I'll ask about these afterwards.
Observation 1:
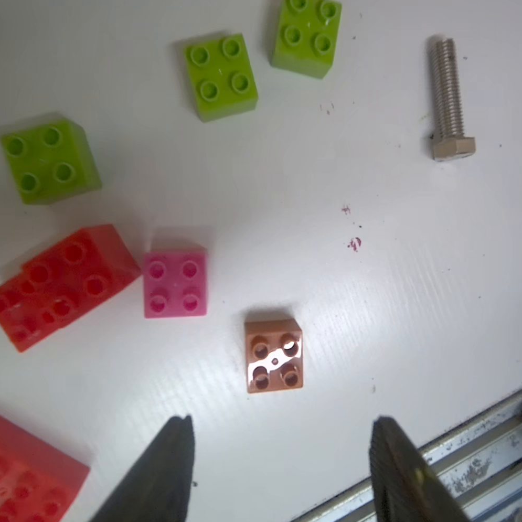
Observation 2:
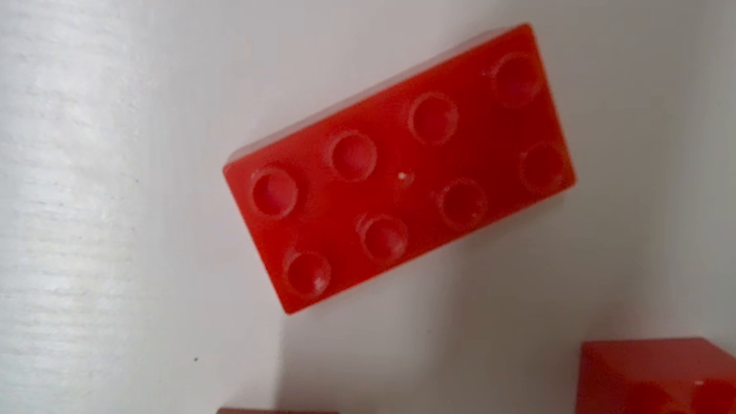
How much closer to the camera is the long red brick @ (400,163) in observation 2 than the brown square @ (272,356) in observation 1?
8.2 centimeters
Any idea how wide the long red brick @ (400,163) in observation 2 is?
3.2 centimeters
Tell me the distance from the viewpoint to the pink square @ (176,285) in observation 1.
18.1 centimeters
